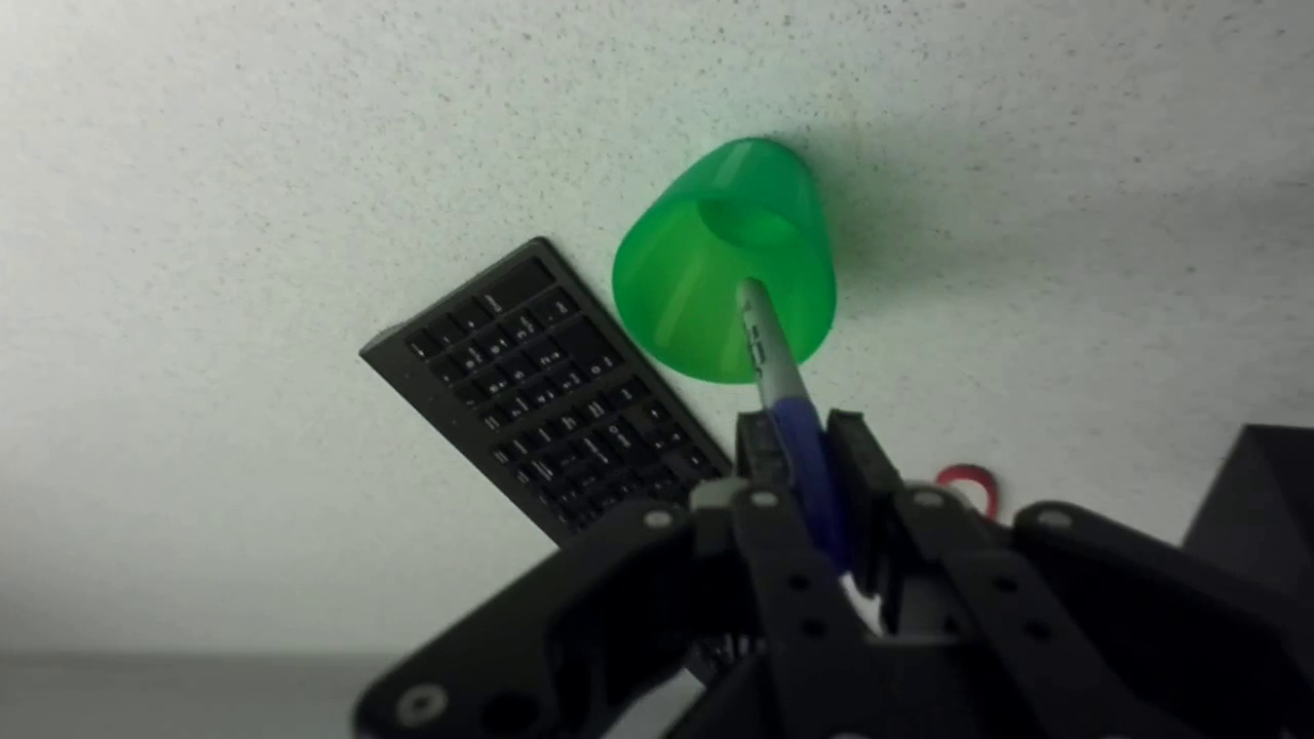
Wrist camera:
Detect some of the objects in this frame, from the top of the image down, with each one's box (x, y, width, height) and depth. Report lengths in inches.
1. green plastic cup: [612, 139, 225, 244]; 12.4 in
2. black keyboard: [360, 238, 371, 306]; 16.0 in
3. red ring: [935, 464, 64, 56]; 15.7 in

